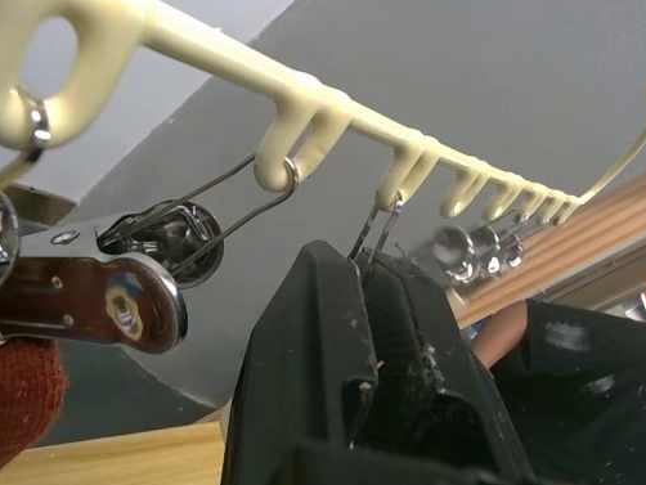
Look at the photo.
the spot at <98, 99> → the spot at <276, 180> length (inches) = 1.2
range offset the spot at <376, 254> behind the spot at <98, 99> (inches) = 1.0
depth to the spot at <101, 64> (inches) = 2.5
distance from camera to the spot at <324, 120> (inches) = 3.4
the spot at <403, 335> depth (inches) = 2.8
